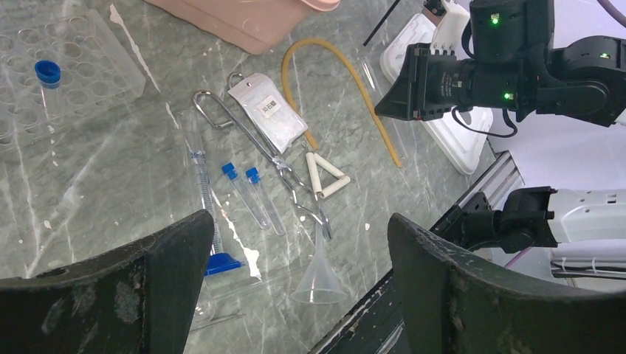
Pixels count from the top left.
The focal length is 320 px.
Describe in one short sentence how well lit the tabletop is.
The tabletop is lit well enough for the items on it to be seen clearly.
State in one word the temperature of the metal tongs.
Unknown
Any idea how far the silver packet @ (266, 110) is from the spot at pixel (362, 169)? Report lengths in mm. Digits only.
168
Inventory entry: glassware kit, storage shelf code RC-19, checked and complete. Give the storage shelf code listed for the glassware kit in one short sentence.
The storage shelf code is RC-19.
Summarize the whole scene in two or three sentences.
A grey marbled tabletop holds an assortment of laboratory-style items, including a clear rack, blue-capped tubes, metal tongs, a funnel and a length of tan tubing. Dark gripper fingers show at the bottom edge, and black and white robotic arm parts are visible on the right. Part of a pinkish container sits at the top.
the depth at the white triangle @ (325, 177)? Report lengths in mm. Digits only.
430
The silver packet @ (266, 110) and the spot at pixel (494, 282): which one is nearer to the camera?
spot at pixel (494, 282)
